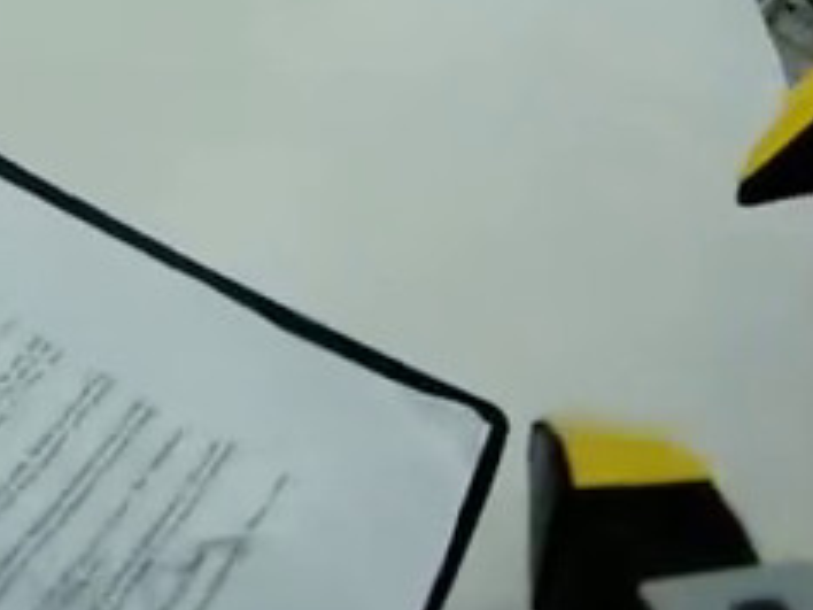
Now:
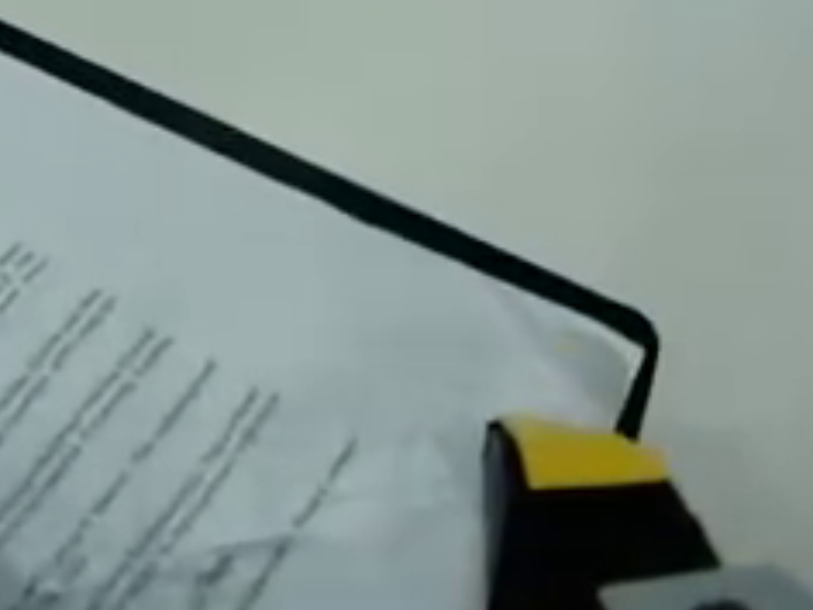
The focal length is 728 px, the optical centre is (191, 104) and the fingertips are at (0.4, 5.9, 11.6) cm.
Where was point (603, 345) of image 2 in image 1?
[469, 424]
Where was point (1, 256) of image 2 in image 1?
[28, 344]
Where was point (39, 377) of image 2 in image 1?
[62, 433]
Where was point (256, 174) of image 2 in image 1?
[213, 292]
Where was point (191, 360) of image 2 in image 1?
[170, 423]
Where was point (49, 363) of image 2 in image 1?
[70, 423]
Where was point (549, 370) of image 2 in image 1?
[425, 441]
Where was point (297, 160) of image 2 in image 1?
[239, 285]
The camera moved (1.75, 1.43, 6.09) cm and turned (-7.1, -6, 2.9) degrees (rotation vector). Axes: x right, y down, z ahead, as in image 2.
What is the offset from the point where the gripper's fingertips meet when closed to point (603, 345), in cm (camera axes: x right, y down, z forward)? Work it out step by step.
Match in image 1: (469, 424)
Lens distortion: too large to triangulate
Depth ≈ 12.9 cm
Right of the camera ≈ 8.6 cm
Down from the camera ≈ 5.1 cm
From the fingertips = (right, down, depth) − fingertips = (8.6, 5.1, 12.9) − (0.4, 5.9, 11.6) = (8.2, -0.8, 1.3) cm
If I closed now, would that point be between the fingertips? no
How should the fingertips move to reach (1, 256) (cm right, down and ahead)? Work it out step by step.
Match in image 1: (28, 344)
Lens distortion: large, but it mostly cancels out here
Corrected for the turn = (28, 344) rotated by (7.1, 6, -2.9) degrees = (120, 250)
Shift in x = 120 − 1 = 119 px
Pixels from centre = 120 − 191 = -71 px
Depth = (focal length × move right − pixels from centre × move ahead) ÷ shift = (728 × 1.75 − (-71) × 6.09) ÷ 119 = (1274 − (-432.39)) ÷ 119 = 1706.39 ÷ 119 = 14.3 cm
Right of the camera ≈ -3.9 cm
Down from the camera ≈ 3.1 cm
From the fingertips = (right, down, depth) − fingertips = (-3.9, 3.1, 14.3) − (0.4, 5.9, 11.6) = (-4.3, -2.8, 2.7) cm
If I closed now, would that point be between the fingertips? no
